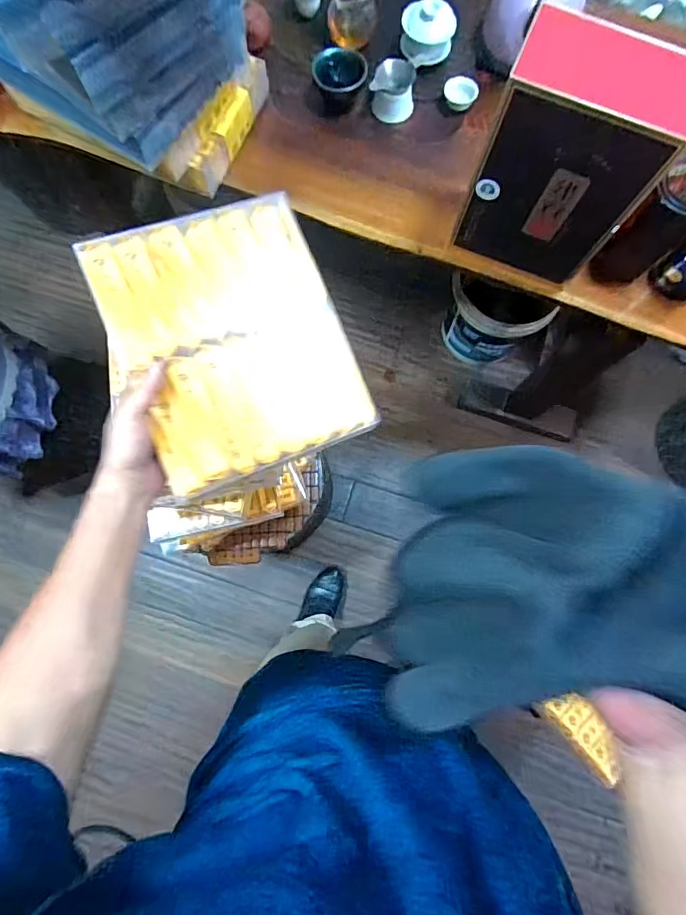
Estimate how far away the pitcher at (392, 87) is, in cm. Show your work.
Edges: (392, 57), (392, 125)
True size ≈ 11.1 cm
Size in the image = 125 - 57 = 68 px
Focal length ≈ 470 px
Distance = focal length · true size / size in the image = 470 · 11.1 / 68 = 76.7 cm
